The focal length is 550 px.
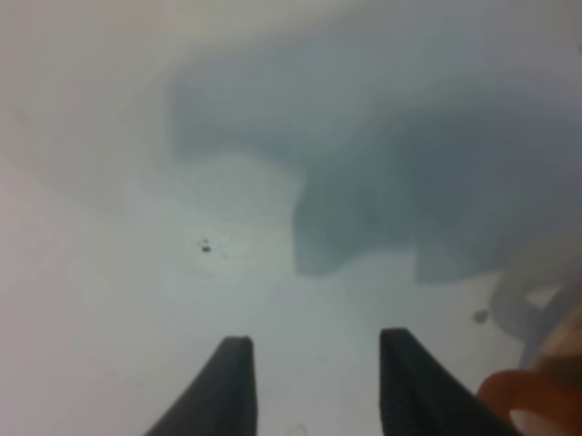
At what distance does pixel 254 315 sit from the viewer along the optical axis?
170 mm

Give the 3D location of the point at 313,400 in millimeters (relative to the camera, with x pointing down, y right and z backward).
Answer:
(57, 6, -176)

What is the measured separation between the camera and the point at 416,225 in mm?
155

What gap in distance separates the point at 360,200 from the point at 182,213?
5.3 cm

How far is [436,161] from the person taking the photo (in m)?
0.149

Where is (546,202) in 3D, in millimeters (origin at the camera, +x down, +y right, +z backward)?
(-4, 67, -147)

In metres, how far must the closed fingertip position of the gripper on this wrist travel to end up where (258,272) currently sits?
0.049

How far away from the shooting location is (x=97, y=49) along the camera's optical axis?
0.505 feet

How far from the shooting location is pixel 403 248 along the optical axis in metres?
0.157

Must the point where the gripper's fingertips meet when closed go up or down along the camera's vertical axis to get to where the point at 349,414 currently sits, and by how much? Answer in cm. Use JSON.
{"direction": "down", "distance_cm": 3.2}

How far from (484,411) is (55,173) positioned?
0.137 metres

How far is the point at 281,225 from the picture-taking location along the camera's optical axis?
16.1 centimetres

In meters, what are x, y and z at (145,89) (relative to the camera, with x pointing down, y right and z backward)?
(-0.036, -0.041, -0.155)

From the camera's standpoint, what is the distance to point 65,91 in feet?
0.521

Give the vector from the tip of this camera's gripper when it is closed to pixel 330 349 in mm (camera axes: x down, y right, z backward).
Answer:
(10, 9, -49)

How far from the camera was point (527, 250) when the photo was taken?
0.499 ft

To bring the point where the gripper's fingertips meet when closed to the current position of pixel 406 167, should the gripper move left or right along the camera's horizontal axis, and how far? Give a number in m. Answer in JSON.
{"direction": "right", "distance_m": 0.028}

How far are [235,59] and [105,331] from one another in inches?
3.81

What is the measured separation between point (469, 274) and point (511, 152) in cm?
3.6

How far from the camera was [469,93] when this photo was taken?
0.467ft

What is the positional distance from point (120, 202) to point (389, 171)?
80 mm

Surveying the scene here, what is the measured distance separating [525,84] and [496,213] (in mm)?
34
